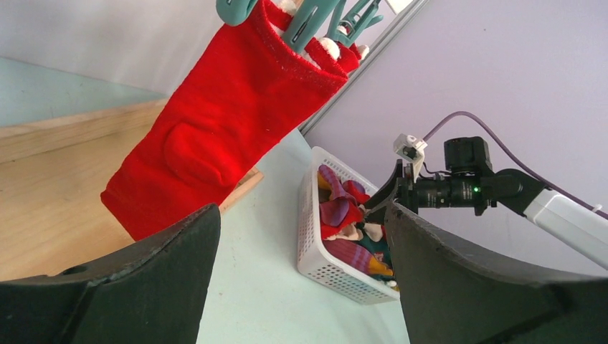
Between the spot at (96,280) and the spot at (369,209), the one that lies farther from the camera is the spot at (369,209).
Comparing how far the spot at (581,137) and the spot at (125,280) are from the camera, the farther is the spot at (581,137).
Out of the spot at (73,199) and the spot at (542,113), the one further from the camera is the spot at (542,113).
